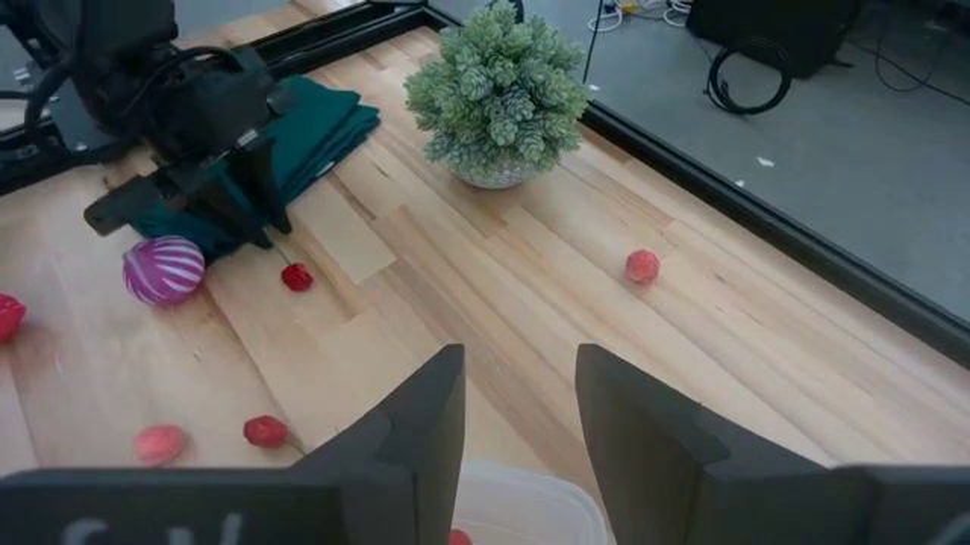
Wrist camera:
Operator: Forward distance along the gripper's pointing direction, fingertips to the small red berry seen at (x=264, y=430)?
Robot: about 15.8cm
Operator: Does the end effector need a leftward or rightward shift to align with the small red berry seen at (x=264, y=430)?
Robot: left
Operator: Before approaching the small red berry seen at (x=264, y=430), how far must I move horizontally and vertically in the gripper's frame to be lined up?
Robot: left: 14.7cm, down: 14.3cm
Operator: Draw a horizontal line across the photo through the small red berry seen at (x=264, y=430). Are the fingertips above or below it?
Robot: above
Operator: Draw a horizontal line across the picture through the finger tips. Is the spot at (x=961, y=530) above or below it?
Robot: below
